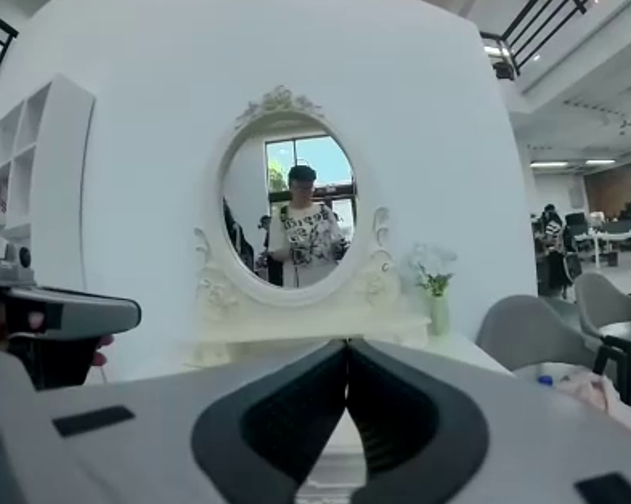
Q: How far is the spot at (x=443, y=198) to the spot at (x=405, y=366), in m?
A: 0.784
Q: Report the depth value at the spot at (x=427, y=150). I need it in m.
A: 0.715
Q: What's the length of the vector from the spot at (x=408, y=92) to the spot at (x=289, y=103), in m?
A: 0.428
